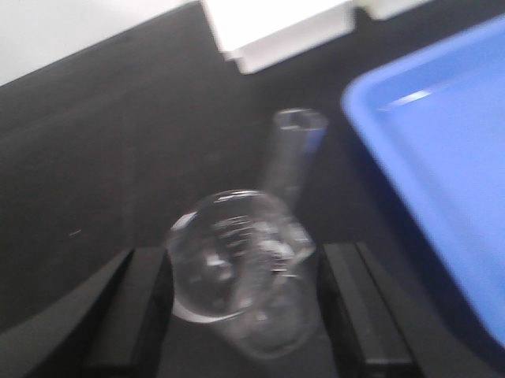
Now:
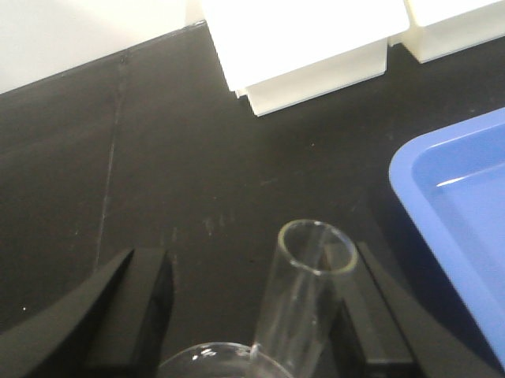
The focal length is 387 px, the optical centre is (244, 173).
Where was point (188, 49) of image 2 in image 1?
[187, 23]
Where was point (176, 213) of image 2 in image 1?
[187, 154]
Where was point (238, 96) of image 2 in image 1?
[233, 59]
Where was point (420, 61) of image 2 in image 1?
[380, 19]
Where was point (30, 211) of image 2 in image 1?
[66, 165]
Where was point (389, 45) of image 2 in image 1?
[358, 6]
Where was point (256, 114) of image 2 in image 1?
[251, 71]
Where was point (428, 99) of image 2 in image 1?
[387, 48]
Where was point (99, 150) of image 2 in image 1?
[118, 113]
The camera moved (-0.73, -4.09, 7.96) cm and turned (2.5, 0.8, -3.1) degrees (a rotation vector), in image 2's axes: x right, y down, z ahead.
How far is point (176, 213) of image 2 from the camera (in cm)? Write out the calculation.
Same point in image 1: (187, 154)
Lens distortion: small
With the camera's turn undone = (187, 154) rotated by (-2.5, -0.8, 3.1) degrees = (182, 168)
Disparity in y = 168 − 213 = -45 px
Pixels from centre = 168 − 173 = -5 px
Depth = (focal length × move down − pixels from centre × move ahead) ÷ disparity = (387 × (-4.09) − (-5) × 7.96) ÷ (-45) = (-1582.83 − (-39.8)) ÷ (-45) = -1543.03 ÷ (-45) = 34.3 cm
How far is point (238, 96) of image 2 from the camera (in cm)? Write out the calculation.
Same point in image 1: (233, 59)
Lens distortion: small
With the camera's turn undone = (233, 59) rotated by (-2.5, -0.8, 3.1) degrees = (233, 77)
Disparity in y = 77 − 96 = -19 px
Pixels from centre = 77 − 173 = -96 px
Depth = (focal length × move down − pixels from centre × move ahead) ÷ disparity = (387 × (-4.09) − (-96) × 7.96) ÷ (-19) = (-1582.83 − (-764.16)) ÷ (-19) = -818.67 ÷ (-19) = 43.1 cm
